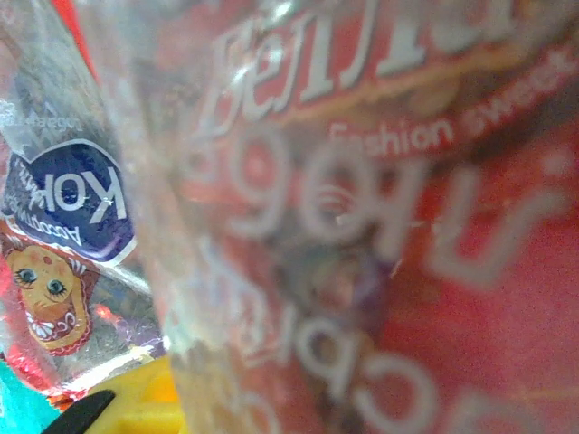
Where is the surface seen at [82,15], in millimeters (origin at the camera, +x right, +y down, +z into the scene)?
(-80, -80, 140)

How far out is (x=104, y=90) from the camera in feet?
0.476

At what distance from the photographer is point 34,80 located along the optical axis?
0.161 m

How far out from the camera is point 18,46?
16.0 cm

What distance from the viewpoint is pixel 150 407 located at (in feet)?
0.191

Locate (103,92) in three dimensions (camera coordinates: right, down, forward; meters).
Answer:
(-0.075, -0.052, 0.146)

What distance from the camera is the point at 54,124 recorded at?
15.8 cm

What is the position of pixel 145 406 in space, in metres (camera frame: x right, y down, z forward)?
(-0.023, 0.031, 0.058)

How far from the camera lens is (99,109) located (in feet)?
0.493

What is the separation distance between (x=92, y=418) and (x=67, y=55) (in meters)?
0.152

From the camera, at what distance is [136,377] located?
6.7 centimetres

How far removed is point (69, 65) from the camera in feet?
0.498

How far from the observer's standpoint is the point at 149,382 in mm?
66
